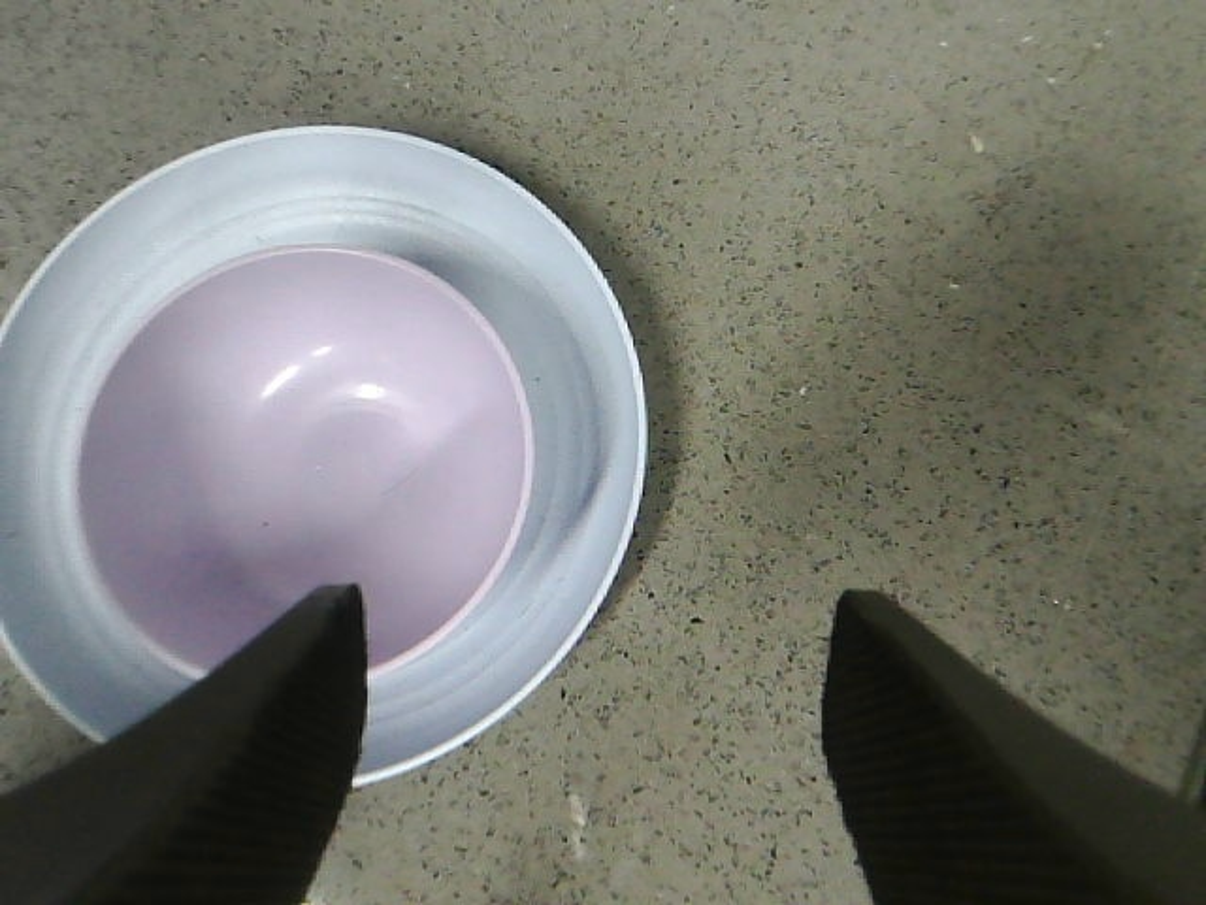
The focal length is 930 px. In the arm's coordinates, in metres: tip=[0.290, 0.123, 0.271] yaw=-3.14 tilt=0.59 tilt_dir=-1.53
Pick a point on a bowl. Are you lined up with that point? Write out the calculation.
Bowl: pixel (396, 197)
Going straight down, the gripper lands at: (606, 636)
Error right in the image ≈ -0.080 m
Error up in the image ≈ 0.157 m
Image right, in the arm's axes = (cos(yaw), sin(yaw)) = (cos(-3.14), sin(-3.14)) = (-1.000, -0.002)
Image up, in the arm's axes = (-sin(yaw), cos(yaw)) = (0.002, -1.000)
Move = error right · image right + error up · image up = -0.080 · (-1.000, -0.002) + 0.157 · (0.002, -1.000) = (0.080, -0.157) m
Target = tip + move = (0.290, 0.123) + (0.080, -0.157) = (0.370, -0.034) m
Length of the move = √(0.080² + (-0.157)²) = 0.176 m
Lined up (within 0.02 m)? 0.176 ≥ 0.02, so no
